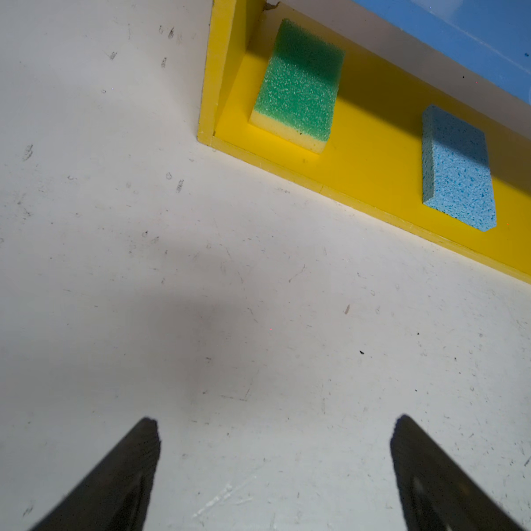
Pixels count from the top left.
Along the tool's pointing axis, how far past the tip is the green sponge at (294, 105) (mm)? 215 mm
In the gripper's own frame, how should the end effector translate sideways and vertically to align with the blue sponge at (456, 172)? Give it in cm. 18.4 cm right, 2.6 cm up
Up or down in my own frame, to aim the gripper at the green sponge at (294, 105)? up
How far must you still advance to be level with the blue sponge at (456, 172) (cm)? 24.2 cm
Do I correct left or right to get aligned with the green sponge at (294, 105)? right
